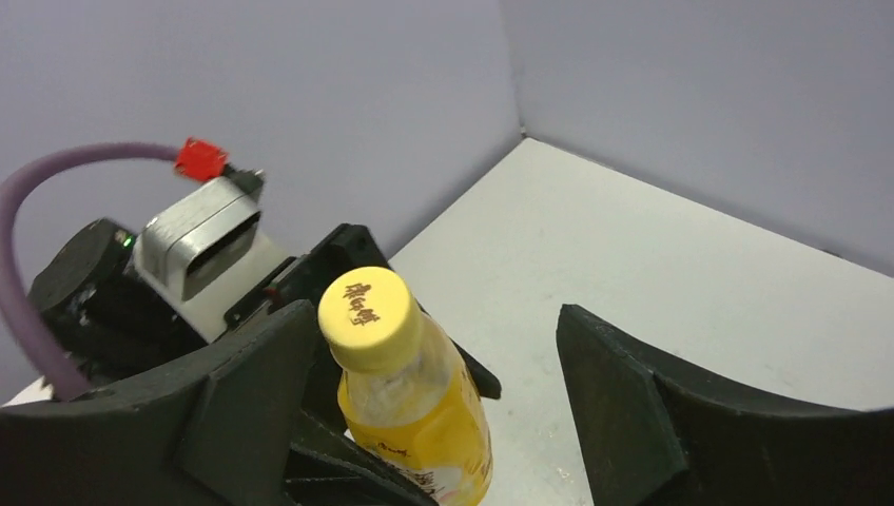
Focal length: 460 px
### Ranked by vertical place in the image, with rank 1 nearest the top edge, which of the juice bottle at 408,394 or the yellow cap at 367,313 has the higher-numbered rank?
the juice bottle

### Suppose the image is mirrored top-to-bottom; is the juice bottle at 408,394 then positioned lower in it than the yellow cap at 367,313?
no

